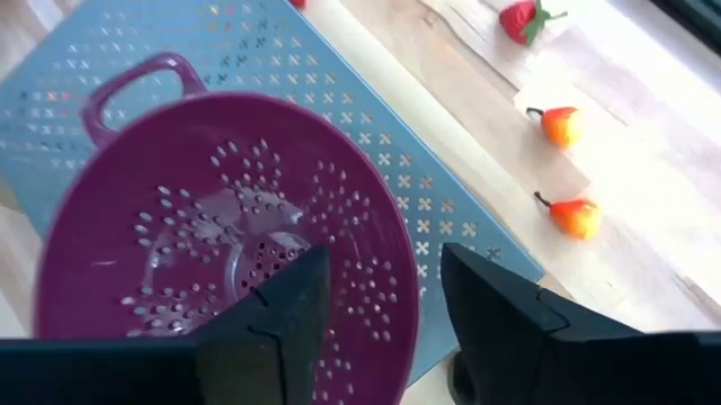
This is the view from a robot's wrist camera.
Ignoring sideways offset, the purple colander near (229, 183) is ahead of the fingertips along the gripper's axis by 7 cm.
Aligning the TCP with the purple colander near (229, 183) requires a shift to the left.
